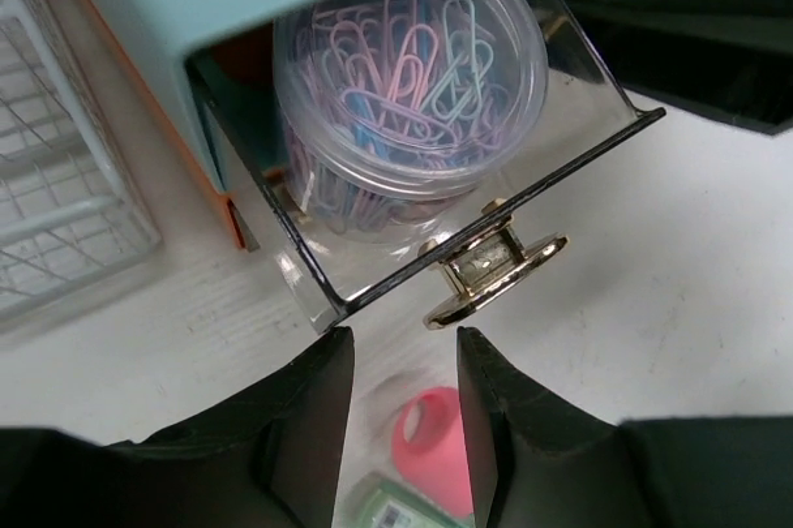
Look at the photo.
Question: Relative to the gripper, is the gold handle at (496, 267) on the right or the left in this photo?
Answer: Right

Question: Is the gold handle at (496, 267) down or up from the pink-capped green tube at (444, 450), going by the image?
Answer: Up

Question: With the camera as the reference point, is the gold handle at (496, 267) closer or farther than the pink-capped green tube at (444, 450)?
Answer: Closer

